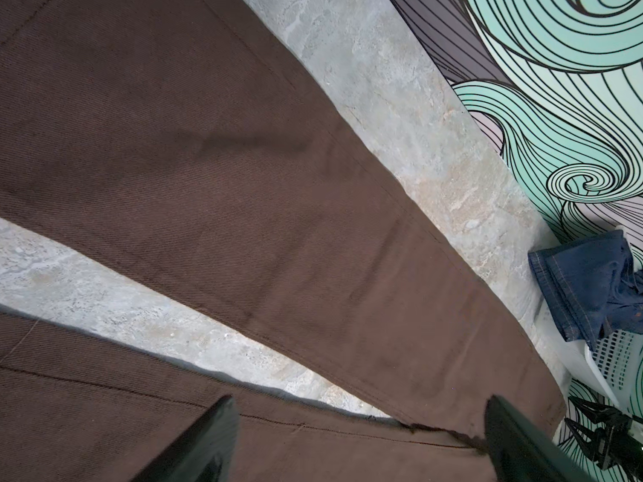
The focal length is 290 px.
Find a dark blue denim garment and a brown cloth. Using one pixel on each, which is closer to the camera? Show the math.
Dark blue denim garment: at (601, 298), depth ≈ 48.5 cm
Brown cloth: at (152, 136), depth ≈ 20.9 cm
Depths: 20.9 < 48.5
Closer to the camera: brown cloth
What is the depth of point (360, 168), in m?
0.318
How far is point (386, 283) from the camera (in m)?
0.350
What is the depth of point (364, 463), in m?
0.343
